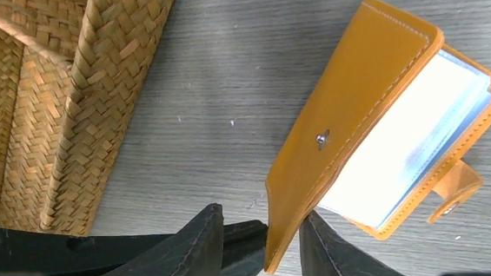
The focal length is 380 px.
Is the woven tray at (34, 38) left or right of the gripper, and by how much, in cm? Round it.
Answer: left: 10 cm
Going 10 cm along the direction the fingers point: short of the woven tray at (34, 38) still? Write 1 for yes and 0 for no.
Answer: 0
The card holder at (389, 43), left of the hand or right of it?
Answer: right
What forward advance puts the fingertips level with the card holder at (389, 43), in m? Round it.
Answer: 0.03 m
